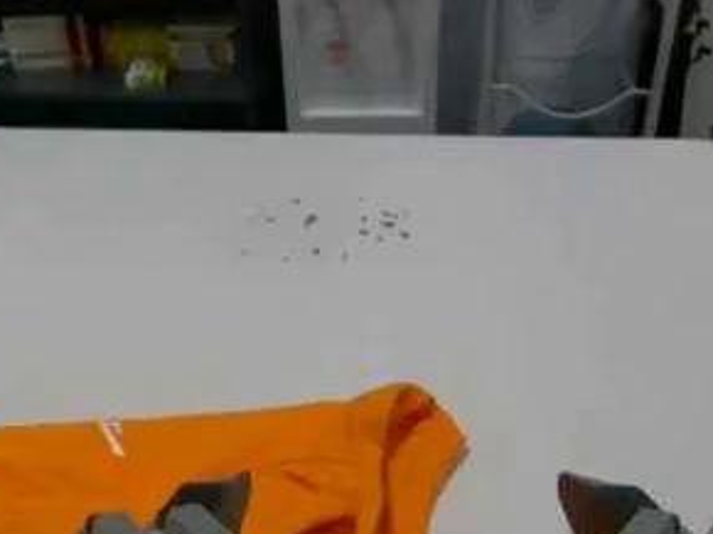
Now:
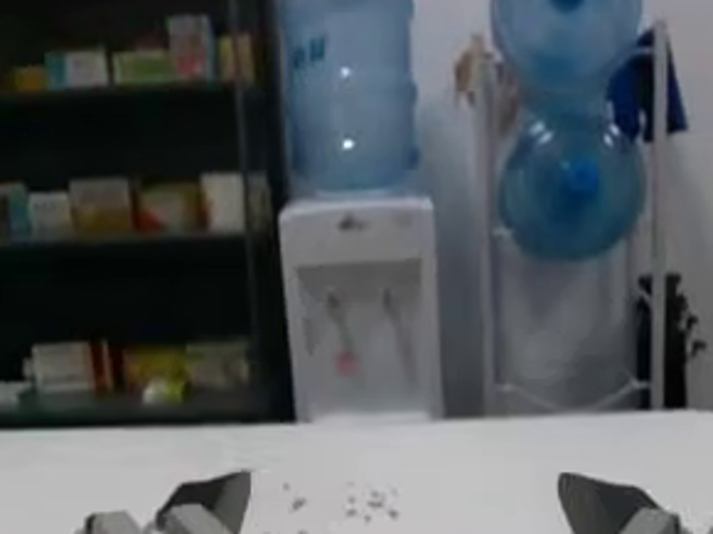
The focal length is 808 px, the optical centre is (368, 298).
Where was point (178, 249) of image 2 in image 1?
out of view
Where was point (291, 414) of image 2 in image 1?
[280, 106]
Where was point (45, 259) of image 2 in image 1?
out of view
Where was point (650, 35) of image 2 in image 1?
out of view
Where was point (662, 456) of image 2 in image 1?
[670, 188]
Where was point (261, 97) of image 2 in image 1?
out of view
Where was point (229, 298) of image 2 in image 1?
out of view
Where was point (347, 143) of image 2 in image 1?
out of view
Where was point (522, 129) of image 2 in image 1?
out of view
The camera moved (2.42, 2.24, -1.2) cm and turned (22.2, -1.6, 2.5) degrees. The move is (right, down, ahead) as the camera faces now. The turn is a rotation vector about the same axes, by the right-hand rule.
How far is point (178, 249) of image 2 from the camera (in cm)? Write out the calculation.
Same point in image 1: out of view, so can't triangulate
Estimated depth ≈ 192.6 cm
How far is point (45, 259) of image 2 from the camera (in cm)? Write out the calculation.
Same point in image 1: out of view, so can't triangulate
Estimated depth ≈ 196.3 cm
